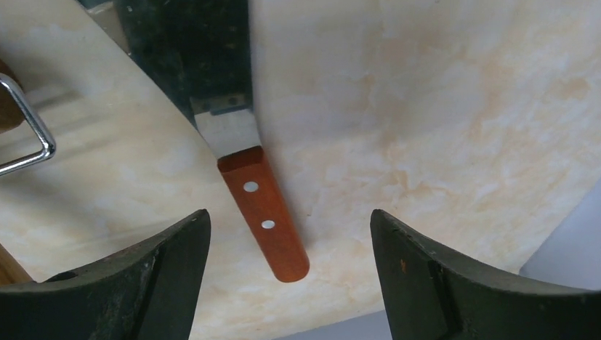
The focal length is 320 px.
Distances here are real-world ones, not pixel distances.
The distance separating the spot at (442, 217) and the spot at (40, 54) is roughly 25.1 centimetres.
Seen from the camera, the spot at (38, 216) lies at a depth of 15.5 centimetres.
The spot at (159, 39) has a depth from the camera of 10.4 centimetres.
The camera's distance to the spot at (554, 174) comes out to 23.0 centimetres.
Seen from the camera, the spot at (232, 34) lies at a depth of 10.9 centimetres.
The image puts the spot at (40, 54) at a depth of 10.5 centimetres.
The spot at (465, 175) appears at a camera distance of 20.7 centimetres.
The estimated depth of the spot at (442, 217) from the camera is 24.0 centimetres.
